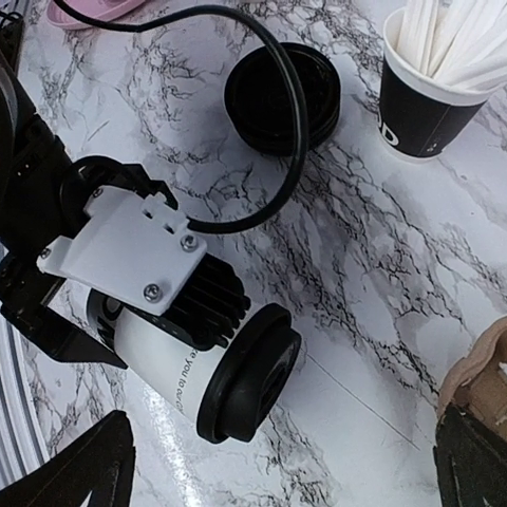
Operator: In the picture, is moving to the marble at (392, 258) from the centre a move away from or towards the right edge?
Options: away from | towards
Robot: towards
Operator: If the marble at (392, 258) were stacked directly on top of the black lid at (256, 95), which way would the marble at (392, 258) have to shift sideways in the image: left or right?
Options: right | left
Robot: left
